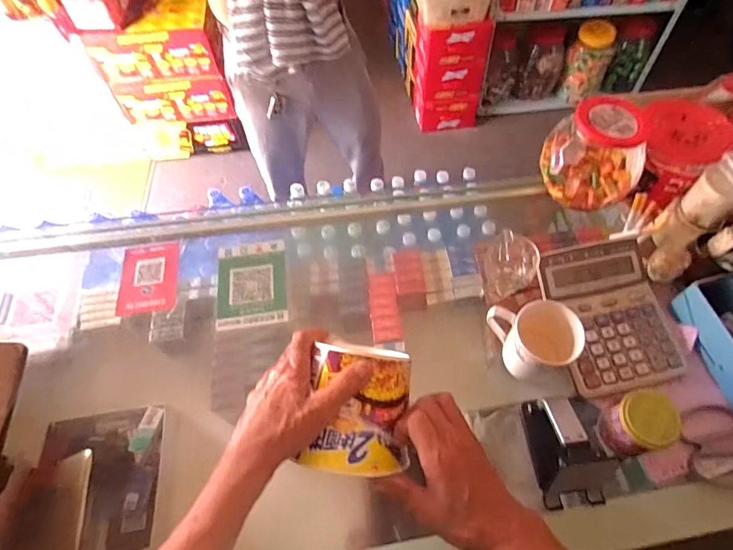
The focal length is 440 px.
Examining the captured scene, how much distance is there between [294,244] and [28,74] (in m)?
1.326

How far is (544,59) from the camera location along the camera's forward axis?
1.871m

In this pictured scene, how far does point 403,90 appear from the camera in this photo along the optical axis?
214.1 centimetres

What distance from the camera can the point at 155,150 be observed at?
6.372 feet

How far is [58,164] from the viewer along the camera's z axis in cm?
183.5

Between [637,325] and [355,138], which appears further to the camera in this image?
[355,138]

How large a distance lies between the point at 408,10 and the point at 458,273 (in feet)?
5.211

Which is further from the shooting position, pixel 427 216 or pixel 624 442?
pixel 427 216

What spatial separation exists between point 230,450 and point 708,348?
576 mm

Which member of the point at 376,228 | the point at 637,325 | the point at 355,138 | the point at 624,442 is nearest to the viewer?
the point at 624,442

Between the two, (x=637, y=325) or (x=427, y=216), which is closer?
(x=637, y=325)

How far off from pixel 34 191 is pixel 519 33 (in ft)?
6.663

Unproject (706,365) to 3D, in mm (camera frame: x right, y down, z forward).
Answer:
(440, 118, 529)

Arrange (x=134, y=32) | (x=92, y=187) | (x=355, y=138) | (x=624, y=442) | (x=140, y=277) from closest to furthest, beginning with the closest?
1. (x=624, y=442)
2. (x=140, y=277)
3. (x=355, y=138)
4. (x=134, y=32)
5. (x=92, y=187)

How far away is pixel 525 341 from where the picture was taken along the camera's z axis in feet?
1.855

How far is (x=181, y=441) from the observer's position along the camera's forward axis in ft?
2.603

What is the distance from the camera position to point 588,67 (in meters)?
1.842

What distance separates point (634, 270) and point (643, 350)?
0.109m

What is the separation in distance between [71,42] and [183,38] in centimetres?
36.9

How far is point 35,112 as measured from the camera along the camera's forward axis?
5.648 feet

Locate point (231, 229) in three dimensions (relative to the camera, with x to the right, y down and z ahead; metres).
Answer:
(-0.214, -0.073, 0.722)

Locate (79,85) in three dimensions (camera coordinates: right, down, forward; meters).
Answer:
(-1.057, -0.703, 1.725)

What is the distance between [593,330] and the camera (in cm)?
56.0
